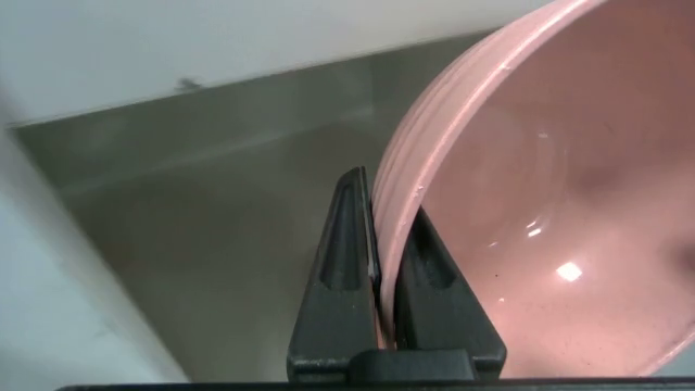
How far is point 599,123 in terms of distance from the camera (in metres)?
0.14

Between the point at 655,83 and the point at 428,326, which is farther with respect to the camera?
the point at 655,83

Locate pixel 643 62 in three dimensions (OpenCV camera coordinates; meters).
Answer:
(0.101, -0.047, 0.120)

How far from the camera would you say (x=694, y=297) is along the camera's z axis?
0.436 feet

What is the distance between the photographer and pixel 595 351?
14.0 centimetres

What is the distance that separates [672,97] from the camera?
0.408 feet

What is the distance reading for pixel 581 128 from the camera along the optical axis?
0.466 feet

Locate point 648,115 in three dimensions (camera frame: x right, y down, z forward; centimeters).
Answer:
(11.3, -3.2, 13.1)

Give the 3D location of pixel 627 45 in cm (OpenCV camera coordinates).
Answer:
(9.3, -5.2, 11.6)

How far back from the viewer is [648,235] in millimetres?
144

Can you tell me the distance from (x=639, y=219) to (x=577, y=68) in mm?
71

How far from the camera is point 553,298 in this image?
0.495ft

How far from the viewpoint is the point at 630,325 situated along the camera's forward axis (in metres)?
0.14

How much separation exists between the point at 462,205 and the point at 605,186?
63 mm

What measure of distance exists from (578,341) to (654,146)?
0.271 feet

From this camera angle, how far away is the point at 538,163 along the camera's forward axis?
150mm

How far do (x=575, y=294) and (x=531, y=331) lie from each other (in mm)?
25

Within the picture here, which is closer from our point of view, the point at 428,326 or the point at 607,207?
the point at 428,326

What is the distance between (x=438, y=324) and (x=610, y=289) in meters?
0.12

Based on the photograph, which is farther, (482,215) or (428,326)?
(482,215)

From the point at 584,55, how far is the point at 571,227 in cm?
7.3
